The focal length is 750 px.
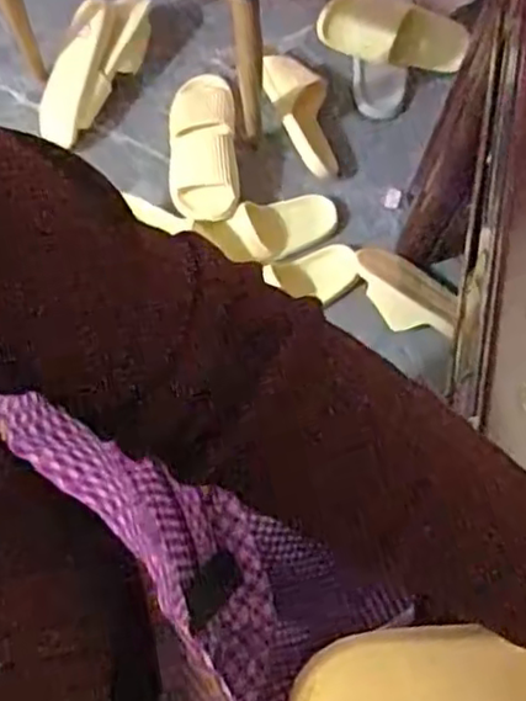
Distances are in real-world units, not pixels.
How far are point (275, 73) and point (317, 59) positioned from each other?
15.6 centimetres

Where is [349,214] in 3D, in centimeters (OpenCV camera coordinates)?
(14.7, -23.4, 125.5)

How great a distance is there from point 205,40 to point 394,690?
3.997ft

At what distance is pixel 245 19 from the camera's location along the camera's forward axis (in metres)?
0.929

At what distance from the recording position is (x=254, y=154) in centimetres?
125.9

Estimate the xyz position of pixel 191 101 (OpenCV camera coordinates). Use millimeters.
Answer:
(-120, -426, 1255)

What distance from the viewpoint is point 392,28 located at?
3.867ft

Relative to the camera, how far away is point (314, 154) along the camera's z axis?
125.7cm

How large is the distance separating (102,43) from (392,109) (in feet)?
1.645

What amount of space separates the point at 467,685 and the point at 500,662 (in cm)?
1.8

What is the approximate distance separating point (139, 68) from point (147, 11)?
100mm

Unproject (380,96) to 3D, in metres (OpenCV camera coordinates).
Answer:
(0.203, -0.444, 1.265)

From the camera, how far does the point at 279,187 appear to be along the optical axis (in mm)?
1271

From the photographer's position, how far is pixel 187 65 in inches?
51.26

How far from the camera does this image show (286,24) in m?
1.380

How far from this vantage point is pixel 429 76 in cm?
123.8

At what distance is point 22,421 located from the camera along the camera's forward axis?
23.4cm
